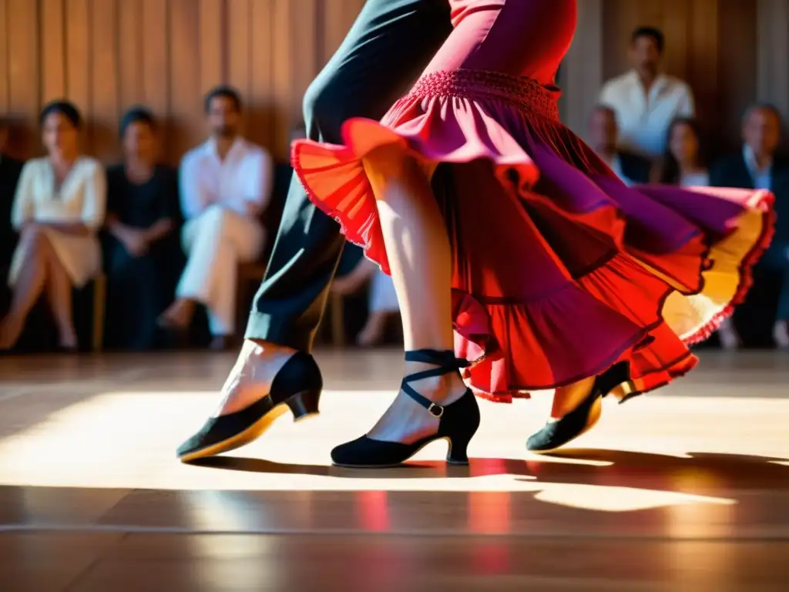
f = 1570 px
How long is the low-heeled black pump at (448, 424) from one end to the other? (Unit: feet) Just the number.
1.0

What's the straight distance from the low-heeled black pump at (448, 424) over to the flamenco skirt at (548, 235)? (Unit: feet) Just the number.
1.5

